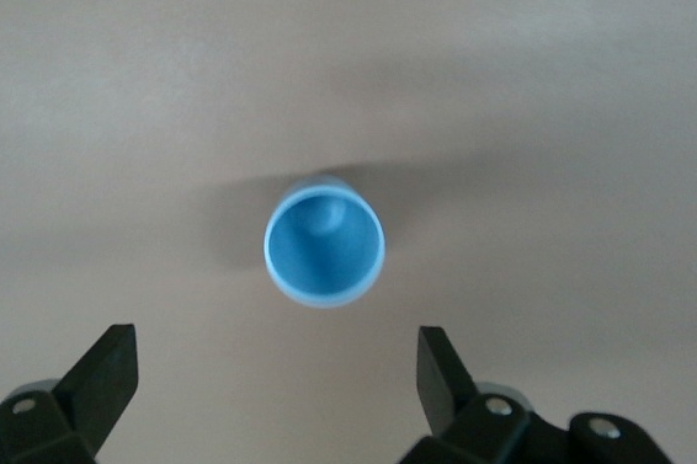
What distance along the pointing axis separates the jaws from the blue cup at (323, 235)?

About 9.3 inches.

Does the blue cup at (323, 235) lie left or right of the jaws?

Right.

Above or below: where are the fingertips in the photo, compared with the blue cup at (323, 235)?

Below.

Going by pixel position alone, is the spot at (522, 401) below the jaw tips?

Yes.

